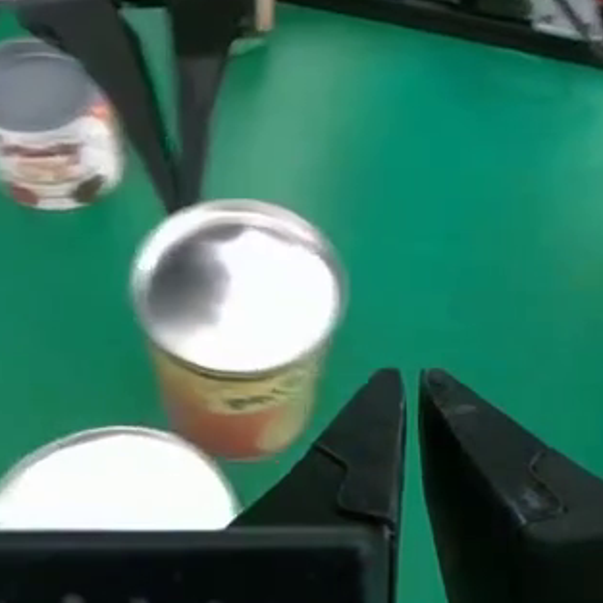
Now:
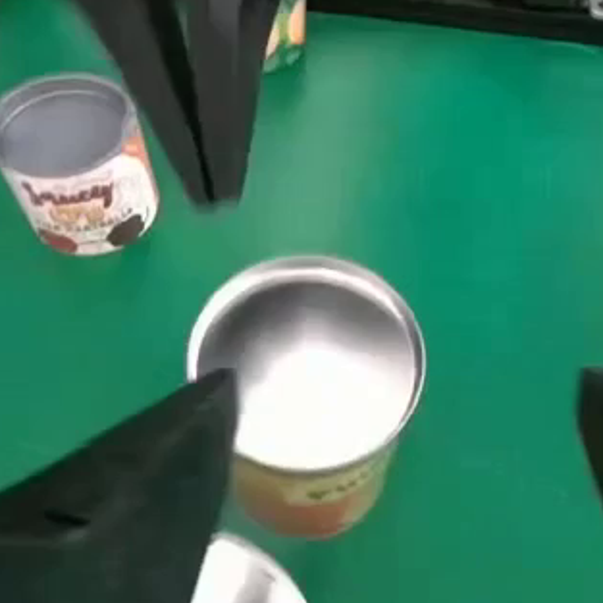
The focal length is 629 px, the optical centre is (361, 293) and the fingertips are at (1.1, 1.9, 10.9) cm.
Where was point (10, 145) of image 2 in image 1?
out of view
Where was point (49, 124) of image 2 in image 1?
[22, 81]
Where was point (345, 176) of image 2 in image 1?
[302, 155]
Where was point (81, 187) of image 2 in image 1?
[48, 143]
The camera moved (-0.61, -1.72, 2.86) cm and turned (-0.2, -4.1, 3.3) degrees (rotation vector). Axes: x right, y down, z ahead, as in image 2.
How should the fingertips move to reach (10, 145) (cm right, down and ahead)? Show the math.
Match in image 1: out of view, so can't triangulate
Estimated depth ≈ 26.4 cm
Right of the camera ≈ -14.9 cm
Down from the camera ≈ -6.3 cm
From the fingertips = (right, down, depth) - fingertips = (-14.9, -6.3, 26.4) - (1.1, 1.9, 10.9) = (-16.0, -8.2, 15.5) cm
Between the fingers? no
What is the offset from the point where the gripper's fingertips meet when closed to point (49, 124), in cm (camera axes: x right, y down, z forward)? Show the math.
Match in image 1: (22, 81)
Lens distortion: small
Corrected for the turn = (22, 81) rotated by (0.2, 4.1, -3.3) degrees = (67, 104)
Disparity in y = 104 - 124 = -20 px
Pixels from centre = 104 - 293 = -189 px
Depth = (focal length × move down - pixels from centre × move ahead) / disparity = (629 × (-1.72) - (-189) × 2.86) / (-20) = (-1081.88 - (-540.54)) / (-20) = -541.34 / (-20) = 27.1 cm
Right of the camera ≈ -13.6 cm
Down from the camera ≈ -7.4 cm
From the fingertips = (right, down, depth) - fingertips = (-13.6, -7.4, 27.1) - (1.1, 1.9, 10.9) = (-14.7, -9.3, 16.2) cm
Between the fingers? no
